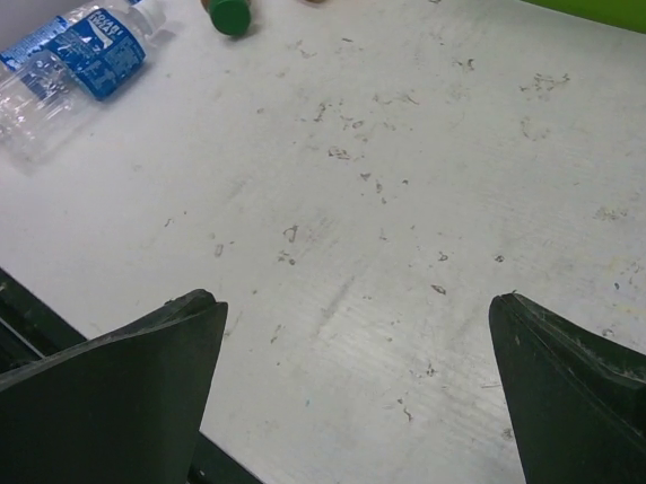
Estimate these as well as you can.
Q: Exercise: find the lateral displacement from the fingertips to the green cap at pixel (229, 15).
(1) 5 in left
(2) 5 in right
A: 1
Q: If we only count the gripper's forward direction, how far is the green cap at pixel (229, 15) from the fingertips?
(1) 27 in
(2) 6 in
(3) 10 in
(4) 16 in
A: 4
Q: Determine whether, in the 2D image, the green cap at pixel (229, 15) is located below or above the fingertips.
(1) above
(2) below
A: 1
